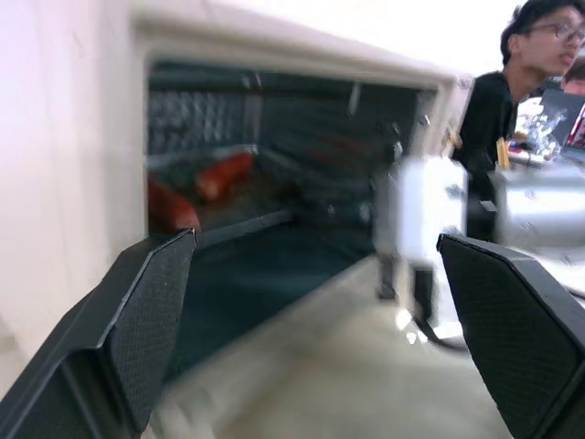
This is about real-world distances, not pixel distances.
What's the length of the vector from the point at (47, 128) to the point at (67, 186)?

17 mm.

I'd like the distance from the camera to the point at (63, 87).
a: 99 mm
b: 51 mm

a

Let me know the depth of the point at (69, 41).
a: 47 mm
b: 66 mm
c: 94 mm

c

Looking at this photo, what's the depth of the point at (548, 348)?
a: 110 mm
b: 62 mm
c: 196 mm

b

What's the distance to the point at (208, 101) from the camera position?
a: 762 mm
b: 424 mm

b

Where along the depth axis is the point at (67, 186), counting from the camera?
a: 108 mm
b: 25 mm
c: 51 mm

a

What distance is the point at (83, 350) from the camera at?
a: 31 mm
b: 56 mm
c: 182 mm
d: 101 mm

b

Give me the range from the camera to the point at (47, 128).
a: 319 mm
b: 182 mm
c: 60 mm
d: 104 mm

d

